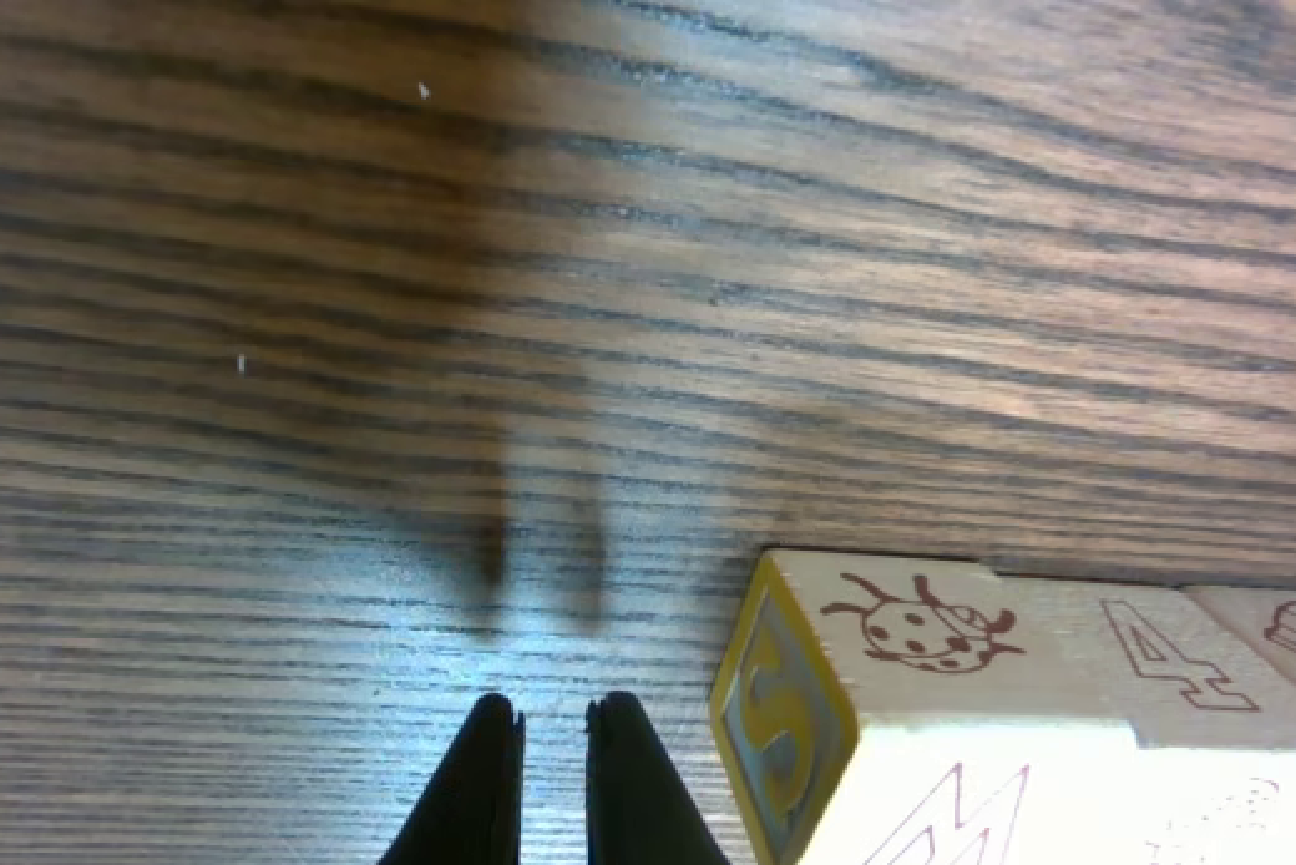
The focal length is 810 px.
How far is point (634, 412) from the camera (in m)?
0.09
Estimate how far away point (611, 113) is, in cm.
7.4
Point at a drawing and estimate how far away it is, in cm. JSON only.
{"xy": [930, 634], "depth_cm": 8.9}
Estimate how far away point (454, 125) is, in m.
0.07
